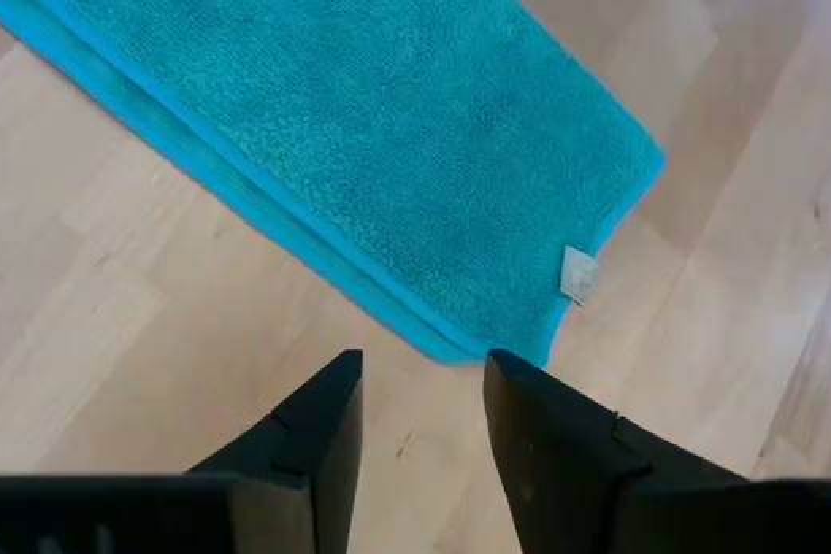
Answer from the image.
<question>my fingertips and the small white tag at (579, 275), less than 300 millimeters apart?</question>
<answer>yes</answer>
